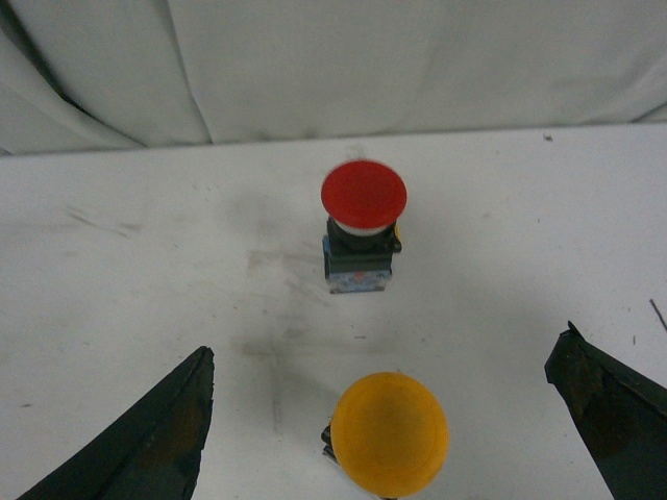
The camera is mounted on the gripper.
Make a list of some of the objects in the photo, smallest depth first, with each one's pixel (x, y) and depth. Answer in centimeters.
1. orange push button: [389, 432]; 13.2 cm
2. red push button: [363, 194]; 18.2 cm
3. gray curtain: [75, 74]; 22.2 cm

